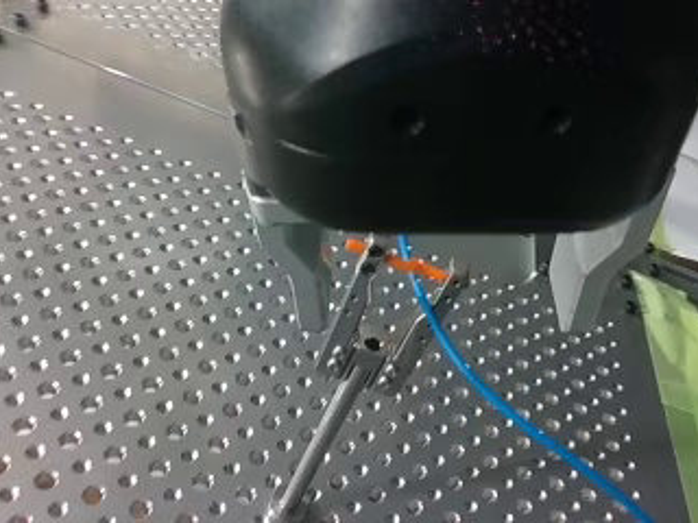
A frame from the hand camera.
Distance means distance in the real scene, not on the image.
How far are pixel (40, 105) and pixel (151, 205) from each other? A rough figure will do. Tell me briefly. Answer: roughly 110 mm
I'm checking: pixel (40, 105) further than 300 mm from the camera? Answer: Yes
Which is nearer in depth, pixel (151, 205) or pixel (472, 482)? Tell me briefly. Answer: Pixel (472, 482) is in front.
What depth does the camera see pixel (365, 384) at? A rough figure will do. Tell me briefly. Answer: I'd estimate 234 mm.
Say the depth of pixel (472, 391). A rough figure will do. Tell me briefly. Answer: About 387 mm.
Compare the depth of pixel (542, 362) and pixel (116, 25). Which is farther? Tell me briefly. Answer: Probably pixel (116, 25).
